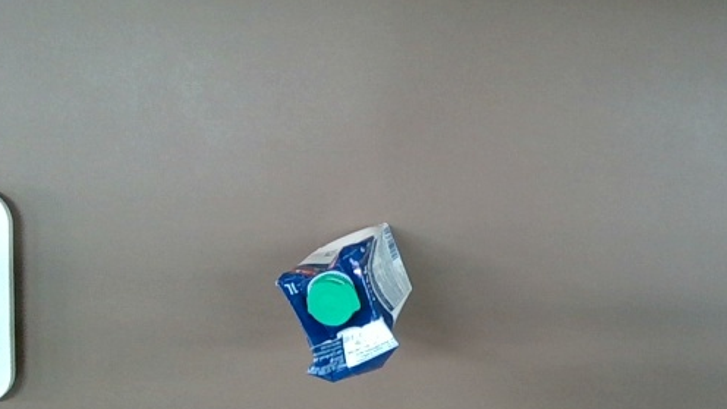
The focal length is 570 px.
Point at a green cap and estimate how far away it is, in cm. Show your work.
Pixel: (331, 290)
Endpoints: (313, 278), (350, 316)
Size in the image = sqrt((350 - 313)^2 + (316 - 278)^2) = 53 px
Physical size ≈ 3.4 cm
Depth = focal length * physical size / size in the image = 570 * 3.4 / 53 = 36.6 cm
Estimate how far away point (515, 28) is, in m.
0.523
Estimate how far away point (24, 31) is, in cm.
54.0
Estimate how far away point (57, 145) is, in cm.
55.1
